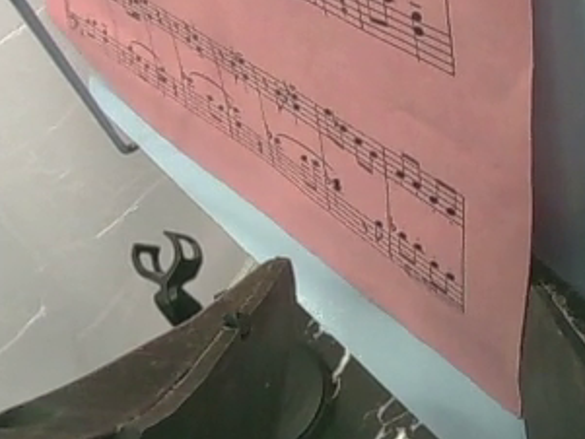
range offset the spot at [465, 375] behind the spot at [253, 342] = 4.0 cm
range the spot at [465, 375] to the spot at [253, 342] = 5.9 cm
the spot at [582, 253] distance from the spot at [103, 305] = 66.1 cm
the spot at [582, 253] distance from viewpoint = 12.1 cm
